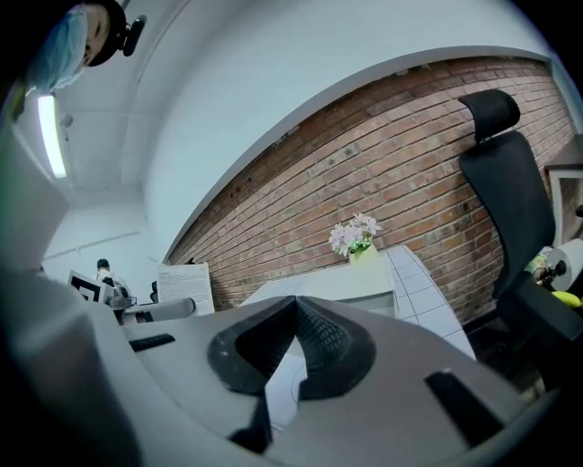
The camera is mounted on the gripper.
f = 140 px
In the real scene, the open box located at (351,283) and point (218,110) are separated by 108.2 centimeters, point to point.
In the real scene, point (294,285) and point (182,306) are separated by 52.8 centimeters, point to point.
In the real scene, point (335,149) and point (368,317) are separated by 64.1 centimeters, point to point.
